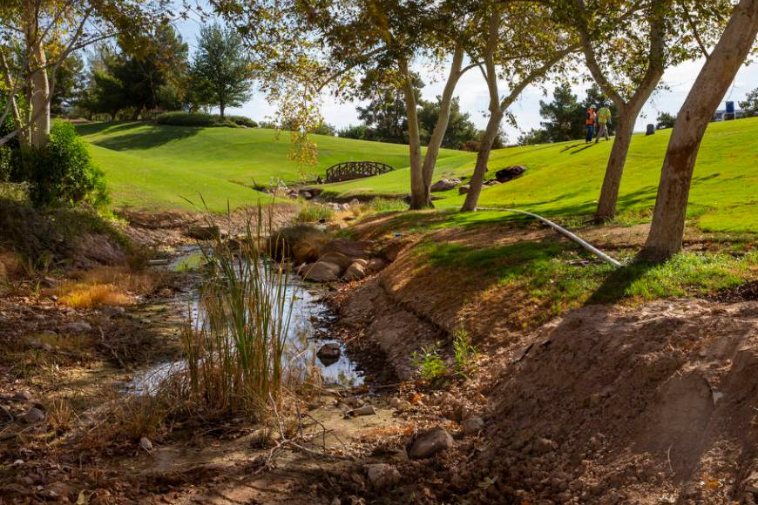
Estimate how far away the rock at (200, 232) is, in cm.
623.0
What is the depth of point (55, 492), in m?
4.711
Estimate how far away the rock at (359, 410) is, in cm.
716.4
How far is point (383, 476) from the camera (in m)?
5.570
